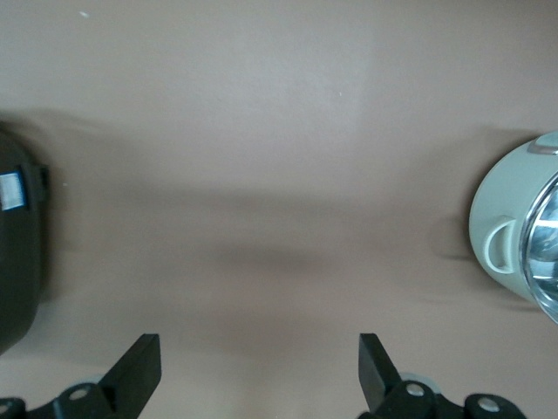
Calculate the distance from the spot at (444, 398) to the spot at (330, 147). Report lengths in centimetres.
Answer:
approx. 43.6 centimeters
Depth reading at the spot at (444, 398)? Report lengths in centimetres.
Answer:
approx. 10.7 centimeters
How far away from the viewer does the spot at (330, 147) sit? Report lengths in centimetres.
Answer:
approx. 51.2 centimeters
